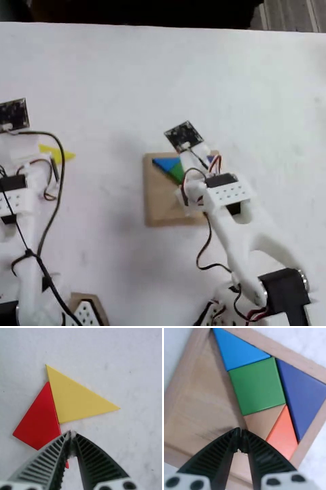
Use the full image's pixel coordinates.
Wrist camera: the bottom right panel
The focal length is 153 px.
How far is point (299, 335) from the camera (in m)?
0.120
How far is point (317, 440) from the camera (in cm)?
13.1
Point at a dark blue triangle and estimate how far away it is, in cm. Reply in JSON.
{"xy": [303, 400], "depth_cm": 12.0}
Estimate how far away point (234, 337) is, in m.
0.116
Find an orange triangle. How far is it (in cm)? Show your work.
Pixel: (283, 436)
Edges: (274, 425), (296, 437)
Apparent size = √((296 − 274)² + (437 − 425)²) = 25 px
Actual size ≈ 2.1 cm
Depth = focal length × actual size / apparent size = 153 × 2.1 / 25 = 12.9 cm
